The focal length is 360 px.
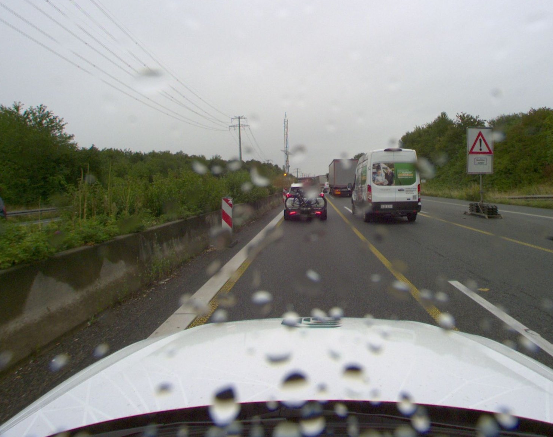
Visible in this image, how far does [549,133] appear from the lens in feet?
89.6

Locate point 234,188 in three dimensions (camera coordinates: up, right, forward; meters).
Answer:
(1.23, -1.66, 14.84)

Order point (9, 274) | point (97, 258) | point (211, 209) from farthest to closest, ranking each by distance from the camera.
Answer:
point (211, 209) → point (97, 258) → point (9, 274)

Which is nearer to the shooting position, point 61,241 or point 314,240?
point 61,241

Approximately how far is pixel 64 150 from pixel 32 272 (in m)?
34.5

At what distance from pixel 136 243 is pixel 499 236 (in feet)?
29.3

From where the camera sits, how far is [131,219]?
6.94 metres

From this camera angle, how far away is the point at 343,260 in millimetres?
7148

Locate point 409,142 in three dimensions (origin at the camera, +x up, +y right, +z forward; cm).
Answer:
(1650, 2934, 7558)

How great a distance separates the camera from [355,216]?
53.1 feet

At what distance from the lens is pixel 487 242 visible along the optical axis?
8.64 m

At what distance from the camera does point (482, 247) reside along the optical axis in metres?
7.93

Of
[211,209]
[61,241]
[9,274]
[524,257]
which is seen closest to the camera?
[9,274]

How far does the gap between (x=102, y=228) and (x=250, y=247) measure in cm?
416

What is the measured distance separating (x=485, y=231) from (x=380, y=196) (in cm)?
356

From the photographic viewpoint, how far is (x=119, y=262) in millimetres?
5231

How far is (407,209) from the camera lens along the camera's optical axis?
12601 mm

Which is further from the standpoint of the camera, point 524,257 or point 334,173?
point 334,173

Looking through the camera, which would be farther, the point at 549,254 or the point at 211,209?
the point at 211,209

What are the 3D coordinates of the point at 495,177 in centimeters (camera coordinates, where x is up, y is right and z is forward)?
(356, 1964, 3054)

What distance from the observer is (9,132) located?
3072cm

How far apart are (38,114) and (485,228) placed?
120 ft

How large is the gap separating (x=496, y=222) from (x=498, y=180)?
847 inches
